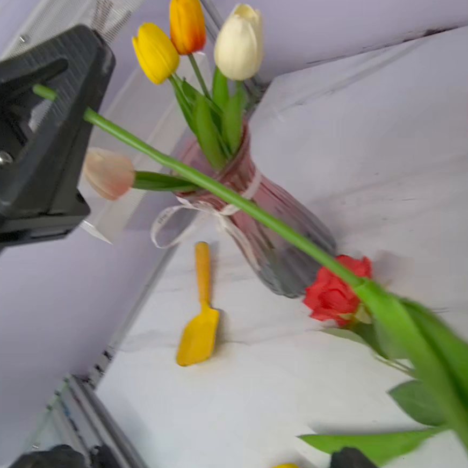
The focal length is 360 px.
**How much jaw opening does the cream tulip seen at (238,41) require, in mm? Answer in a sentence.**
I'd put it at 35 mm.

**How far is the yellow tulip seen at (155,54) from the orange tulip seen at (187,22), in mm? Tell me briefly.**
Somewhere around 37 mm.

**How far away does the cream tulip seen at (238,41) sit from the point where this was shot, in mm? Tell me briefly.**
Close to 252 mm.

